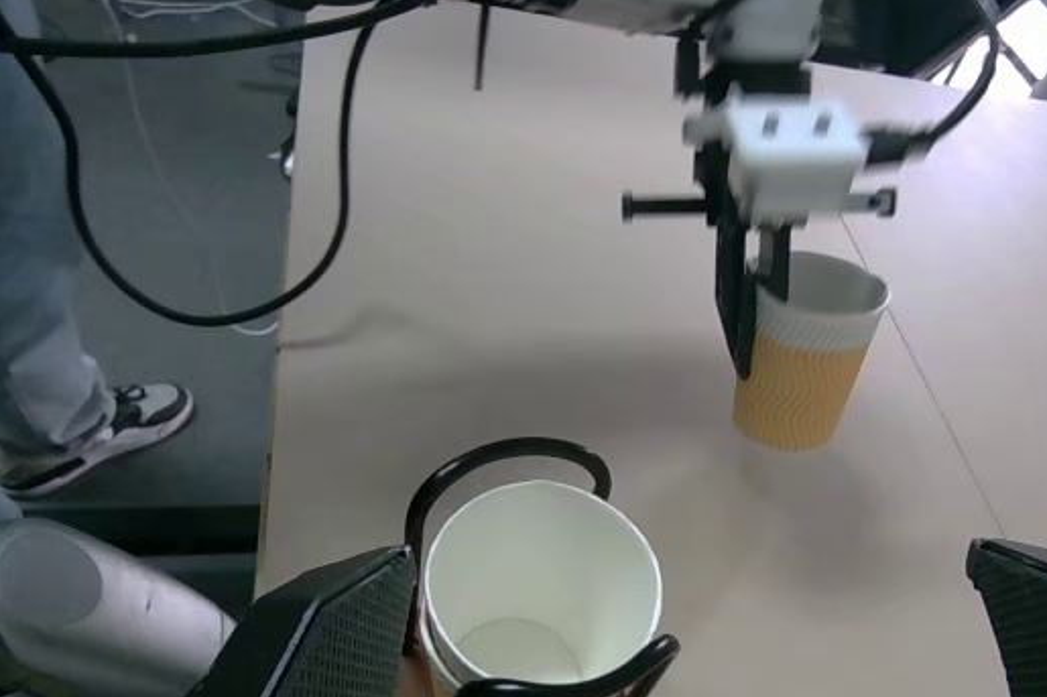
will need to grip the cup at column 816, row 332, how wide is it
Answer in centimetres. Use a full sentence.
A gripper closing on the cup at column 816, row 332 needs an opening of about 5.5 centimetres.

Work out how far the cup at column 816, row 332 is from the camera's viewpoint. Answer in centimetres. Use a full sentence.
The z-distance from the camera to the cup at column 816, row 332 is 37.3 centimetres.

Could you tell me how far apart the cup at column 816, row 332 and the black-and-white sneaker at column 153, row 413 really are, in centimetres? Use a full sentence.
From the cup at column 816, row 332 to the black-and-white sneaker at column 153, row 413 it is 107.4 centimetres.

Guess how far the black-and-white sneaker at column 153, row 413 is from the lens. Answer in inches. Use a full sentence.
The camera sees the black-and-white sneaker at column 153, row 413 at a depth of 45.0 inches.

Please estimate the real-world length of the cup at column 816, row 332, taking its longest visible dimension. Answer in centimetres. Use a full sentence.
The maximum extent of the cup at column 816, row 332 is roughly 10.3 centimetres.

